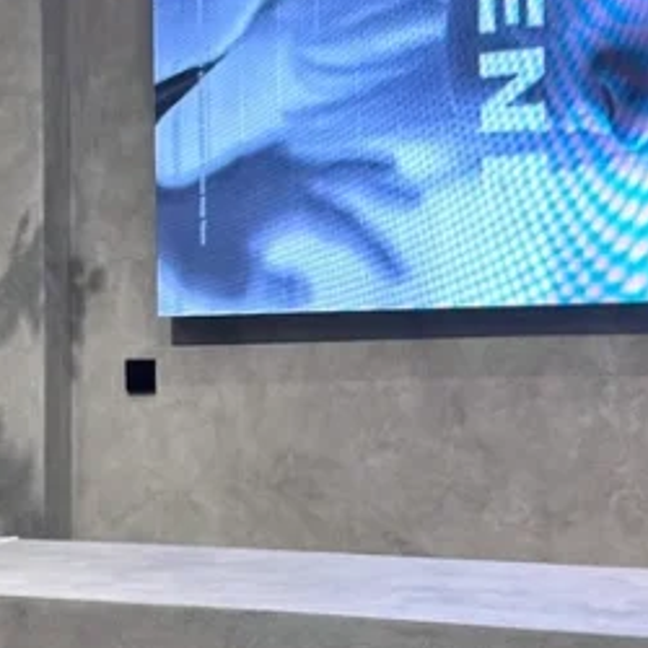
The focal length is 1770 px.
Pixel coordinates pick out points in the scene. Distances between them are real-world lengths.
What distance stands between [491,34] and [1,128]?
53.1 inches

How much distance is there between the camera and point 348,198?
424cm

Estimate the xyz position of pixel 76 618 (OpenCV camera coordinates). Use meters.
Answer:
(-0.38, 0.45, 2.76)

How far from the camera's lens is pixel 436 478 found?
424 centimetres

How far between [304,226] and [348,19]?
515mm

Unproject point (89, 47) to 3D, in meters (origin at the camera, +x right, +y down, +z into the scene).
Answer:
(-0.62, -0.73, 4.66)

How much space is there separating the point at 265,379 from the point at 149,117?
2.48 feet

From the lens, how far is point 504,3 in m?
4.07

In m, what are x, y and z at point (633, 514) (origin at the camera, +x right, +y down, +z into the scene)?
(0.70, 0.43, 4.02)

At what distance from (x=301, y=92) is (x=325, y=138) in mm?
135

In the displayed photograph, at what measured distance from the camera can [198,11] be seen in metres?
4.44

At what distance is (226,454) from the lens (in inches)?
176

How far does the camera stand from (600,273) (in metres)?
3.95

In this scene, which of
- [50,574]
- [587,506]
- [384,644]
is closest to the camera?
[384,644]

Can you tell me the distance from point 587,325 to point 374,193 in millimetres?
594

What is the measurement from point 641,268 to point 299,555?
1.08 metres

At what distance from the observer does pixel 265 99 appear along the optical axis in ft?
14.3

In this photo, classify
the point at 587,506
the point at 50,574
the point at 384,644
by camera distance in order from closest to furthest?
the point at 384,644 → the point at 50,574 → the point at 587,506

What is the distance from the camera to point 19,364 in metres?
4.56

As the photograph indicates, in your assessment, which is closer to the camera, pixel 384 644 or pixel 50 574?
pixel 384 644

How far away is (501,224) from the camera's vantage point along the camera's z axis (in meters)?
4.06

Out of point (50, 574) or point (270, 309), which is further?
point (270, 309)
